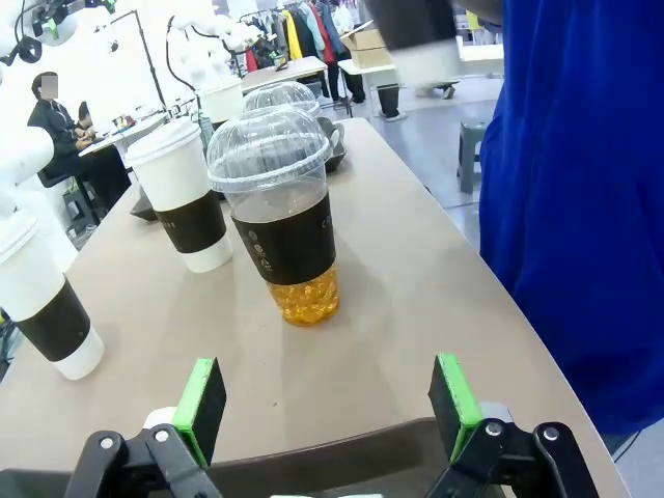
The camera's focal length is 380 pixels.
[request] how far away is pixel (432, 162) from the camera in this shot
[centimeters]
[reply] 274.5
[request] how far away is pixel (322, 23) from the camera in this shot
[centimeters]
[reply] 354.7
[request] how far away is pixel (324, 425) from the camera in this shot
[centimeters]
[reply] 24.1
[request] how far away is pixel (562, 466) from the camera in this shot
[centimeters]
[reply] 6.9
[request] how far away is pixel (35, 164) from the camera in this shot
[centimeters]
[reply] 65.4
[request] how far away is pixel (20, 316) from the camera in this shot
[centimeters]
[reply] 25.6
